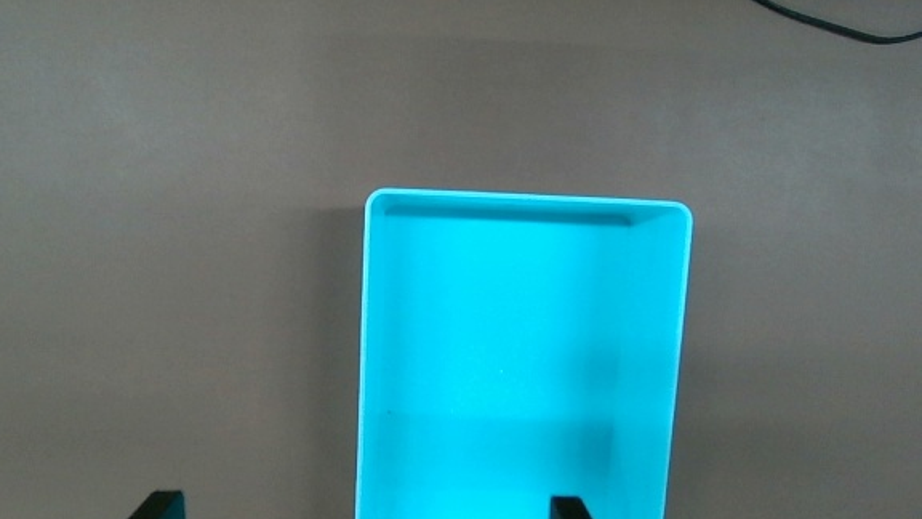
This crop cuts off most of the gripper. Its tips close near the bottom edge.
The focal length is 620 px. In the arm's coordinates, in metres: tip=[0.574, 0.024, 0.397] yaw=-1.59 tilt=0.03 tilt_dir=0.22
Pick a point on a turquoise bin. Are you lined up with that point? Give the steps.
Turquoise bin: pixel (522, 332)
Going straight down, the gripper lands at: (400, 309)
Offset right in the picture ~ 0.110 m
Offset up in the picture ~ -0.023 m
Picture right, in the arm's axes = (cos(yaw), sin(yaw)) = (cos(-1.59), sin(-1.59)) = (-0.019, -1.000)
Picture up, in the arm's axes = (-sin(yaw), cos(yaw)) = (1.000, -0.019)
Move = offset right * picture right + offset up * picture up = 0.110 * (-0.019, -1.000) + (-0.023) * (1.000, -0.019) = (-0.025, -0.110) m
New position = tip + move = (0.574, 0.024) + (-0.025, -0.110) = (0.549, -0.086) m
Length of the move = sqrt((-0.025)**2 + (-0.110)**2) = 0.113 m
Lined up (within 0.02 m)? 0.113 >= 0.02, so no
